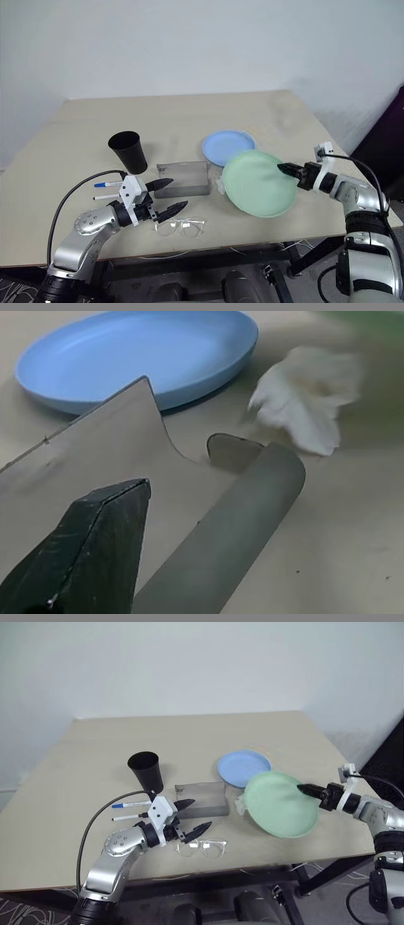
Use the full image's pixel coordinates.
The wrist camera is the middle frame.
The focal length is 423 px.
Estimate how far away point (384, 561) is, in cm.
17.8
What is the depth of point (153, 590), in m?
0.134
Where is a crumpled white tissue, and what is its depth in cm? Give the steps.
Pixel: (306, 398)
Opposite edges: (264, 374), (341, 406)
Apparent size = √((341 − 264)² + (406 − 374)²) = 83 px
Actual size ≈ 5.2 cm
Depth = focal length × actual size / apparent size = 423 × 5.2 / 83 = 26.5 cm
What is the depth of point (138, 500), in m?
0.096
